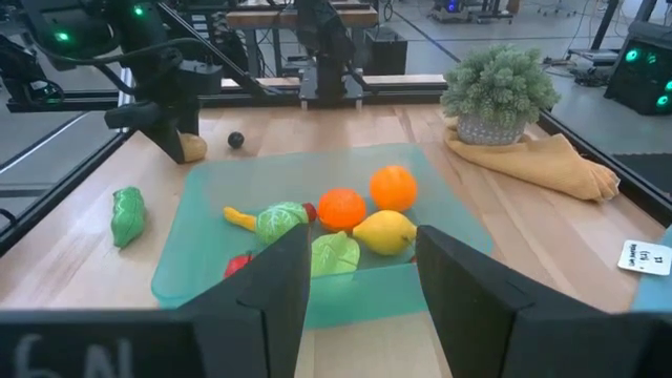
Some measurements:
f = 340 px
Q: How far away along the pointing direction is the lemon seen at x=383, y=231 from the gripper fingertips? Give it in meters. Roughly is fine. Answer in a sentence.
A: The axial distance from the jaws to the lemon seen at x=383, y=231 is 0.19 m.
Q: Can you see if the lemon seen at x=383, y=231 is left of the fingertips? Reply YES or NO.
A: NO
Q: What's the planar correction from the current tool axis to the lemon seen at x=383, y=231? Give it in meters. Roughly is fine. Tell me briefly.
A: Go 0.04 m to the right and 0.10 m down.
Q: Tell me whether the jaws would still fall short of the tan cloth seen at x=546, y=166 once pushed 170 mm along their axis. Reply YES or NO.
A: YES
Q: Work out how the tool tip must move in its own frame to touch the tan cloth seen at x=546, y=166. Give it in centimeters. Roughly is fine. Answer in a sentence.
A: It's 26 cm to the right, 7 cm down and 32 cm forward.
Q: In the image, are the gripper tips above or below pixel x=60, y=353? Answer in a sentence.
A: In the image, the gripper tips are above pixel x=60, y=353.
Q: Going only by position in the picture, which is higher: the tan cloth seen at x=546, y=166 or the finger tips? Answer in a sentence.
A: The tan cloth seen at x=546, y=166 is higher in the picture.
